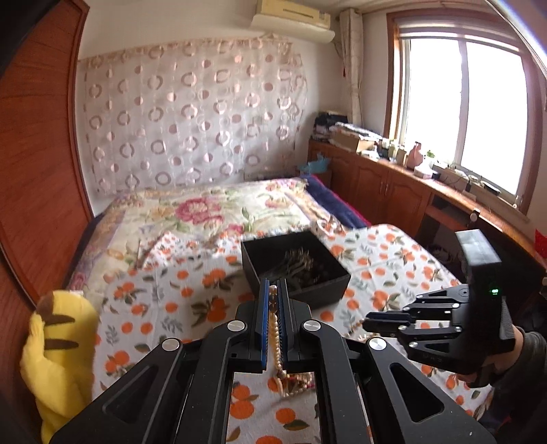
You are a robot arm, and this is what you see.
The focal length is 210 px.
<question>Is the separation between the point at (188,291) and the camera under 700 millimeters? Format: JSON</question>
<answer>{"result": true}</answer>
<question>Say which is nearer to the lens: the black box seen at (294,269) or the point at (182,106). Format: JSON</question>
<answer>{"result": "black box seen at (294,269)"}</answer>
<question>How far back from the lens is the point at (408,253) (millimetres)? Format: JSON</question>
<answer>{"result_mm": 416}</answer>
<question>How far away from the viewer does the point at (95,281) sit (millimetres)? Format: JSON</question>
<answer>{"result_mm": 513}</answer>
